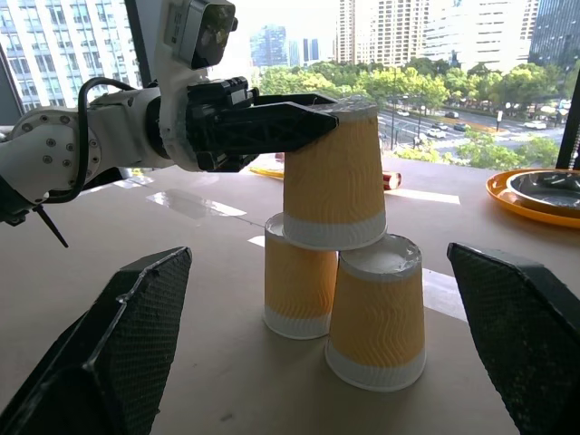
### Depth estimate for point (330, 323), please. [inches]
11.5

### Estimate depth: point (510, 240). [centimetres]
41.0

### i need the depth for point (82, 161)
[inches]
10.2

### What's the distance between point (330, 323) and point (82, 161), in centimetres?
22.3

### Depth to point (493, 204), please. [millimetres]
504

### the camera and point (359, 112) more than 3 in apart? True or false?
true

